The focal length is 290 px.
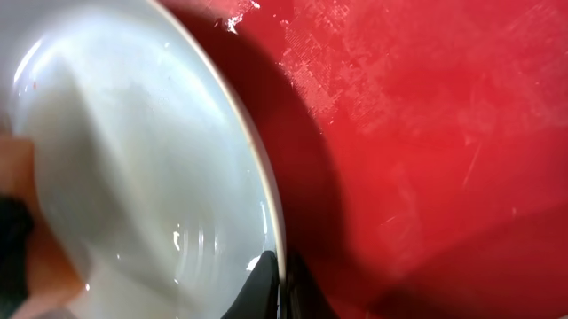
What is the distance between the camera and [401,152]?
7.9 centimetres

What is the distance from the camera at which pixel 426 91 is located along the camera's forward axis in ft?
0.242

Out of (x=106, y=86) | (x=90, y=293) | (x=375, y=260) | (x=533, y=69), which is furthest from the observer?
(x=90, y=293)

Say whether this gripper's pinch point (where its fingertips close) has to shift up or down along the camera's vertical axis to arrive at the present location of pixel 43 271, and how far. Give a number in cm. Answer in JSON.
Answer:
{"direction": "down", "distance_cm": 2.0}

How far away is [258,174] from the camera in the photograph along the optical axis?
94mm

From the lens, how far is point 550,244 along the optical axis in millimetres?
69

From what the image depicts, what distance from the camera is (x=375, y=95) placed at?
0.079 meters

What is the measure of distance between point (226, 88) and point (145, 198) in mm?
60

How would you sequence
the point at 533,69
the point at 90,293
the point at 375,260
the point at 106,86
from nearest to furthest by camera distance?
the point at 533,69
the point at 375,260
the point at 106,86
the point at 90,293

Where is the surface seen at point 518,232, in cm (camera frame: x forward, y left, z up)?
(7.1, -6.0, -1.9)

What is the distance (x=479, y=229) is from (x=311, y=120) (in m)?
0.053

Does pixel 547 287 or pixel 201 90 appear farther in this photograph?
pixel 201 90

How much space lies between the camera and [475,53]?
0.224ft

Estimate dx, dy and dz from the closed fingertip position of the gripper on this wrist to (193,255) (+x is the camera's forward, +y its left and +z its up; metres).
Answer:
(0.019, 0.035, -0.004)

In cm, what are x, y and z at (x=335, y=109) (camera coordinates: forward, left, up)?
(8.4, -1.6, 1.4)

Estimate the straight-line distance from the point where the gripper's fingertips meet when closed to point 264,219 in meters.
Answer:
0.016

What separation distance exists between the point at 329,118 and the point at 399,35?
2.8 centimetres

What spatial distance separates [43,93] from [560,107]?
0.616ft

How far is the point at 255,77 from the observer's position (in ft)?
0.300

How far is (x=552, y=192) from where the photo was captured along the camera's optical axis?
0.067 m

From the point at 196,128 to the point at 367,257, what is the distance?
71mm

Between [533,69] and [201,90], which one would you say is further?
[201,90]

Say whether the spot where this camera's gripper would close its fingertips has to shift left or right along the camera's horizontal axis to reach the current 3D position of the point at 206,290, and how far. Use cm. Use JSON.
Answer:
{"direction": "left", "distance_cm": 3.0}

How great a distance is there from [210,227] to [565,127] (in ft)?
0.346

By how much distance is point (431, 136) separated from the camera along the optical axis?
0.075 meters

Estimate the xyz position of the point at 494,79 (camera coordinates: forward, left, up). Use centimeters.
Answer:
(6.8, -5.1, 1.9)

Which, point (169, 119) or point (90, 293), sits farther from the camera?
point (90, 293)
